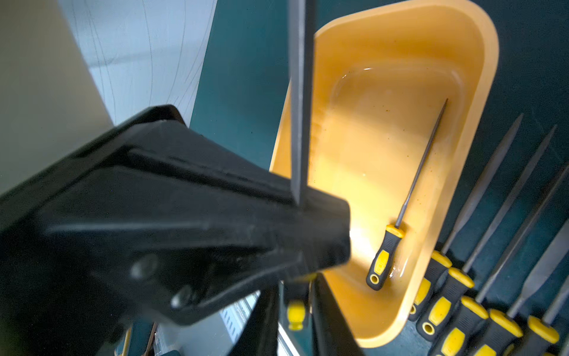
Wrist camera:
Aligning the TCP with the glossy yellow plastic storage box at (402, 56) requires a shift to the right.
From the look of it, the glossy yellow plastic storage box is 19.6 centimeters from the camera.
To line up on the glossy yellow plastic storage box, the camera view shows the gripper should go up.
